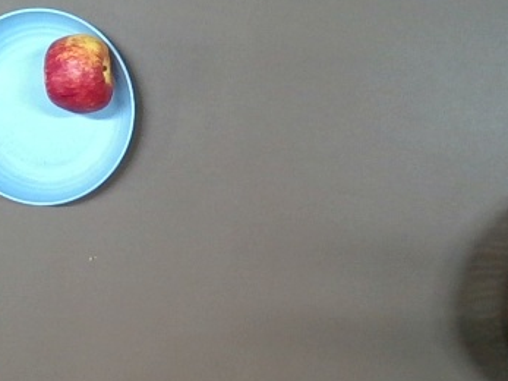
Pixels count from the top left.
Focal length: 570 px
[request] Would you advise leaving a bigger empty area for the blue plate @ column 31, row 151 than for the apple on a desk?
[reply] Yes.
[request] Which one would leave more free room on a small plate if set down on it, the blue plate @ column 31, row 151 or the apple?
[reply] The apple.
[request] Suppose the image is cut down the middle and the two halves trade places. Would the apple then sit in the right-hand half?
[reply] Yes.
